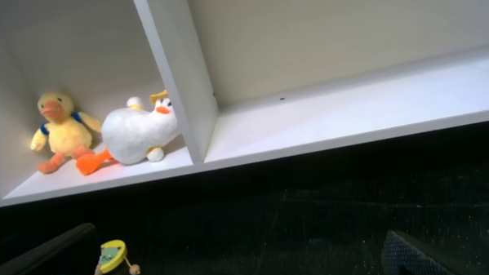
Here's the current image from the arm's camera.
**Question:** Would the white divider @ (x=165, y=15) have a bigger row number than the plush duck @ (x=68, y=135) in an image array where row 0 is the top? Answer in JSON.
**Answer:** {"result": "no"}

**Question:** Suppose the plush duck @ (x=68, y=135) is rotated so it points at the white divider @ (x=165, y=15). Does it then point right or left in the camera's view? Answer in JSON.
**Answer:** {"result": "right"}

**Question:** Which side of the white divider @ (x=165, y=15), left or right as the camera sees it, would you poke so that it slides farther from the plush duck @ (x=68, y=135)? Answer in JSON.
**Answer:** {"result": "left"}

